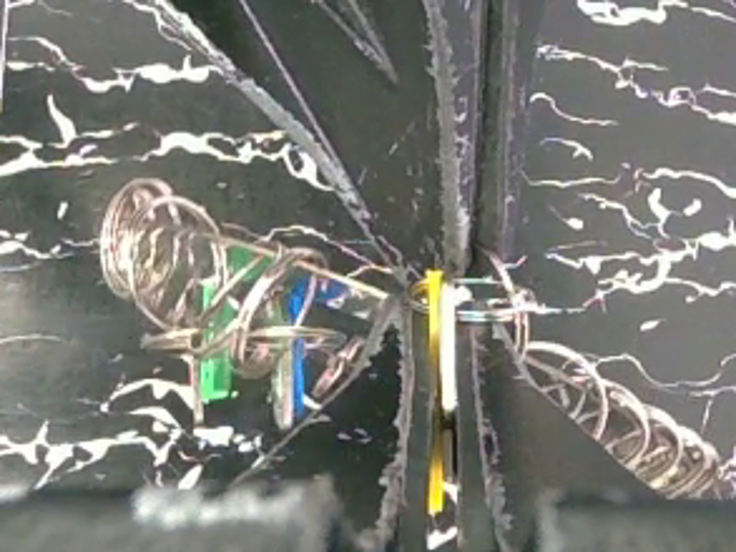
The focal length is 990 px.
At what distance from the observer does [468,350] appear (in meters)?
0.12

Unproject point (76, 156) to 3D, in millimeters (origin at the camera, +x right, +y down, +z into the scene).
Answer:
(-120, -50, 417)

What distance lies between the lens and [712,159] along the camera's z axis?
497 millimetres

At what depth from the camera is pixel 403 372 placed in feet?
0.39

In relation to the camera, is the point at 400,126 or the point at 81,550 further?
the point at 400,126

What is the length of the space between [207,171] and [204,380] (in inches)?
3.53

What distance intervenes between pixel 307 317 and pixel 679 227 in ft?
0.65

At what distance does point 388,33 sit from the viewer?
127 millimetres

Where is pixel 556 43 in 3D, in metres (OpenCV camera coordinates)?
(0.097, -0.119, 0.491)

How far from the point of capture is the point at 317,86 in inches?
5.51

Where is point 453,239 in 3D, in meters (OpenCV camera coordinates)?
(0.012, -0.005, 0.139)

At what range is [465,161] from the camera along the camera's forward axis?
0.13 m

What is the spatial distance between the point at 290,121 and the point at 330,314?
27.3 centimetres

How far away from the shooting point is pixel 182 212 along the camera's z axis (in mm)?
415

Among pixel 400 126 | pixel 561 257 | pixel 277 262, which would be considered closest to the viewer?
pixel 400 126

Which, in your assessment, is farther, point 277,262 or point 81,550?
point 277,262

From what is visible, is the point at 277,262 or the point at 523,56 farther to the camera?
the point at 277,262

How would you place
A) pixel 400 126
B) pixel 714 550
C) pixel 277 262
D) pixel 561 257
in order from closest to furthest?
1. pixel 714 550
2. pixel 400 126
3. pixel 277 262
4. pixel 561 257

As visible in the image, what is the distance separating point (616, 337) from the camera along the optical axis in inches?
18.00

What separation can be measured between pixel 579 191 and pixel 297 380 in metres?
0.17

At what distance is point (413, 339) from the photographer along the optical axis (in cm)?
12.5

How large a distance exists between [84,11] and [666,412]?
31.9 cm

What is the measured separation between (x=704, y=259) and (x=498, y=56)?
37.3cm
